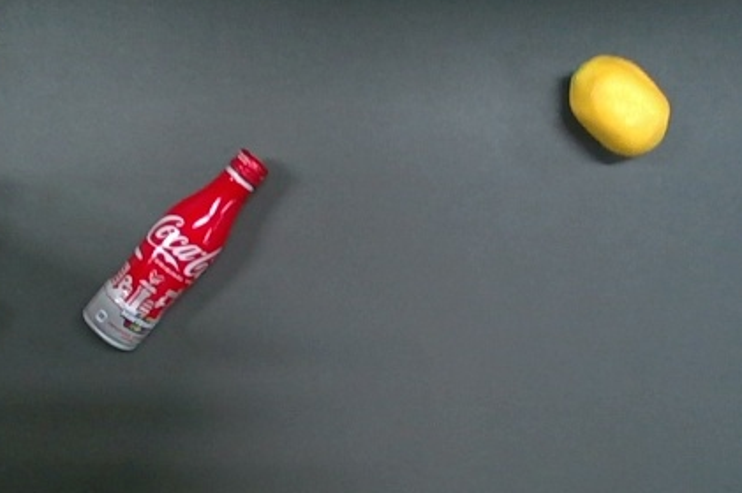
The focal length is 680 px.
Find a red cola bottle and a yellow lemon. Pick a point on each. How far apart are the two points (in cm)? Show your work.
Red cola bottle: at (175, 250), depth ~ 53.4 cm
Yellow lemon: at (617, 104), depth ~ 50.5 cm
Offset across the image ~ 35.3 cm
Depth offset = 53.4 - 50.5 = 2.9 cm
Straight-line distance = sqrt(offset across the image**2 + depth offset**2) = sqrt(35.3**2 + 2.9**2) = 35.4 cm
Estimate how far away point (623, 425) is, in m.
0.590
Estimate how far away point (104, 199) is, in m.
0.580
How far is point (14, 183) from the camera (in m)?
0.582
